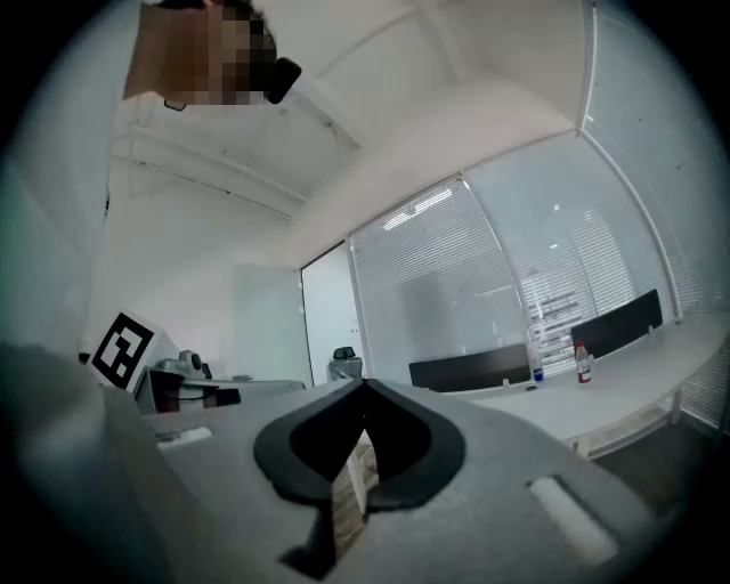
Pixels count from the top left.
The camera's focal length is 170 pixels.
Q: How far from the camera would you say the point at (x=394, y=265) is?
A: 1333 mm
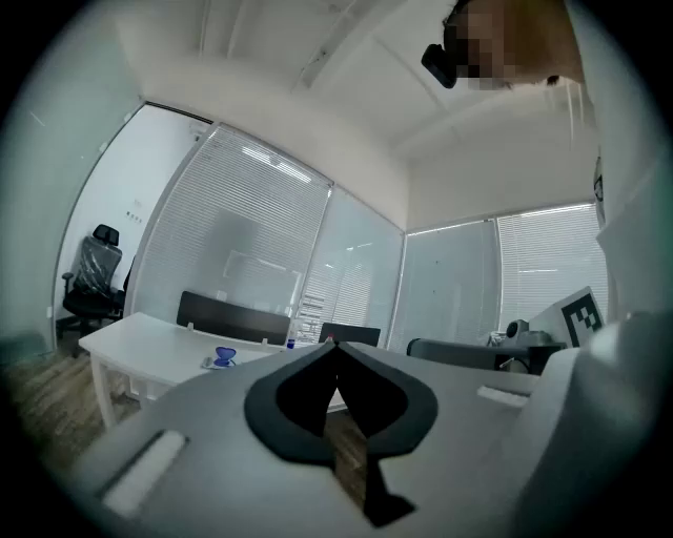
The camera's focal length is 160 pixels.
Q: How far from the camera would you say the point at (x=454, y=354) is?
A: 94 mm
